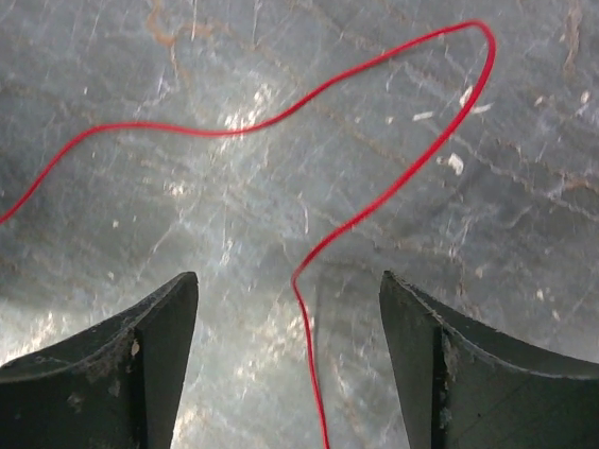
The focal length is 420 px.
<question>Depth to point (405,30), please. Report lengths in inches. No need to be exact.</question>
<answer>Approx. 6 inches.</answer>
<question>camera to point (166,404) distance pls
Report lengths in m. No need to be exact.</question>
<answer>Approx. 0.11 metres.</answer>
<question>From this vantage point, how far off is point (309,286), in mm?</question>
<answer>Approx. 186 millimetres.</answer>
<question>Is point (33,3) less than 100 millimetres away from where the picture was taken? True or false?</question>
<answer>False.</answer>
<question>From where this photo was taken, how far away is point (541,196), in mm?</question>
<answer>Approx. 165 millimetres.</answer>
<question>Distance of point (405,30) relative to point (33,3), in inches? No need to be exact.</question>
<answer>Approx. 7 inches.</answer>
